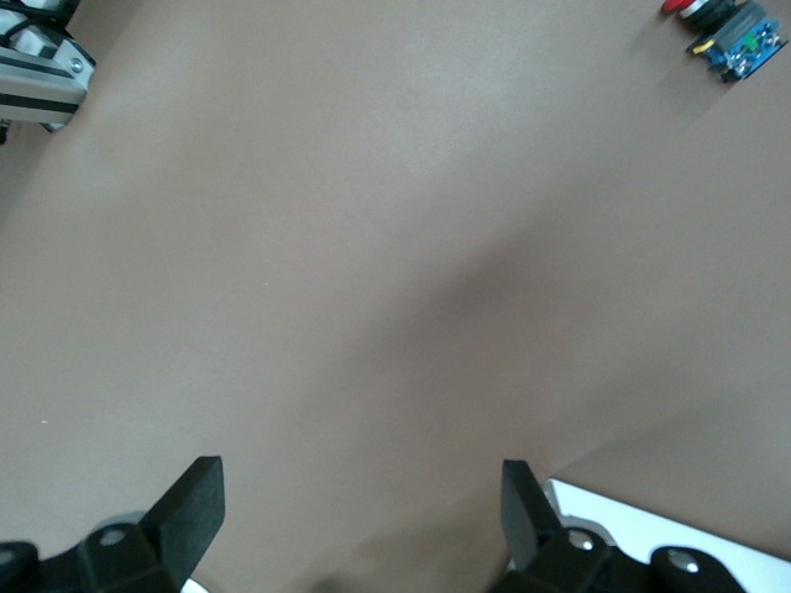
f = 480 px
do i go right to grab the small dark strip near (47, 108)?
no

Along the tool's pointing axis, how far past the tip is the small dark strip near (47, 108) in millimeters? Tell me briefly.
270 millimeters ahead.

Check the wrist cam and decide if the hand goes up or down to aim at the small dark strip near (47, 108). Tell me briefly.
Up from the camera's view.

